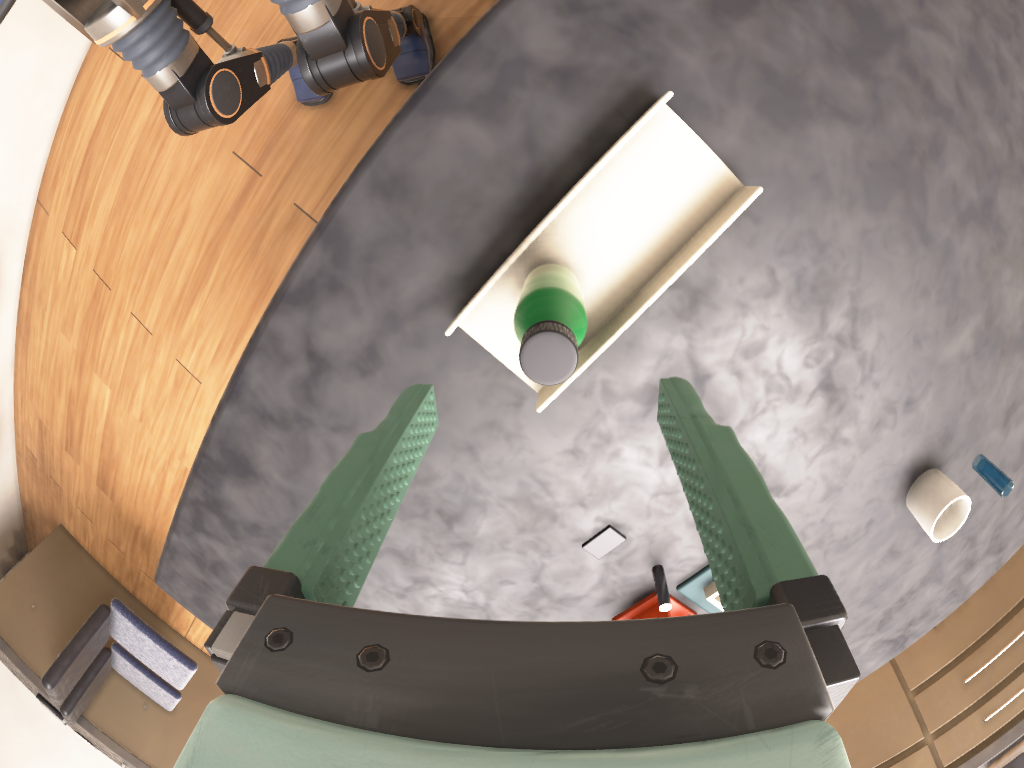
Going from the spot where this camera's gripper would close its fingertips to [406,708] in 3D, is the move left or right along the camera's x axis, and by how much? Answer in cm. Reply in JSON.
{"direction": "left", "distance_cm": 2.5}

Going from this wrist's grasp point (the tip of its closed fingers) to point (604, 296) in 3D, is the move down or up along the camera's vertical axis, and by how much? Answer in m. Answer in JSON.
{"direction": "up", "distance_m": 0.069}

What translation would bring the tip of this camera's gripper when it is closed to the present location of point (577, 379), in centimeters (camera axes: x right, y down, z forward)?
(3.8, -1.0, 18.8)

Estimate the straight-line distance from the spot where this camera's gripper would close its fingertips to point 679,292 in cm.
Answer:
20.2

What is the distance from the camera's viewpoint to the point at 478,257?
0.325 meters

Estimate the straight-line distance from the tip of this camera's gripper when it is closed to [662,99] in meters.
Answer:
0.210

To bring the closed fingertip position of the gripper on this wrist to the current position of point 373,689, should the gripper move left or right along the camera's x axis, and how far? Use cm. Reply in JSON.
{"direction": "left", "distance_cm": 3.0}

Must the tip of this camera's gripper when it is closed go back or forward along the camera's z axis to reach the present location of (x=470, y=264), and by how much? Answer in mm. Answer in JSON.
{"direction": "forward", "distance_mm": 160}

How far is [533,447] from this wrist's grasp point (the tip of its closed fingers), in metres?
0.220

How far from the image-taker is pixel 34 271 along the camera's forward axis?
1.191 metres

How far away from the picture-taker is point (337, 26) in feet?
1.508

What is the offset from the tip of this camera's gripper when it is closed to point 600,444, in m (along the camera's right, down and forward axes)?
(0.060, 0.043, 0.209)

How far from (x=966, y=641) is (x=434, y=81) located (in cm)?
237.7

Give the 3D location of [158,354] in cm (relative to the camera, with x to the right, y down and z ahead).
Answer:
(-119.7, -10.0, 127.4)

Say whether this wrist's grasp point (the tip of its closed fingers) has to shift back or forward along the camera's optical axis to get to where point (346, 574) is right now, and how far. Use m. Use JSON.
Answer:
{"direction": "back", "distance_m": 0.077}

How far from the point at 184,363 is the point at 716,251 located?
5.109 feet

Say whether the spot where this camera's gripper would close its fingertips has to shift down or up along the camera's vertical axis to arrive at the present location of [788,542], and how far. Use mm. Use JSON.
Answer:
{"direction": "down", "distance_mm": 25}

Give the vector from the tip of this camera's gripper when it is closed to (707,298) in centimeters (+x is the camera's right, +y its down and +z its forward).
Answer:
(13.1, -6.9, 15.3)

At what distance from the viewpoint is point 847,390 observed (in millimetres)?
336

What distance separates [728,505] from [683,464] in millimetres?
32
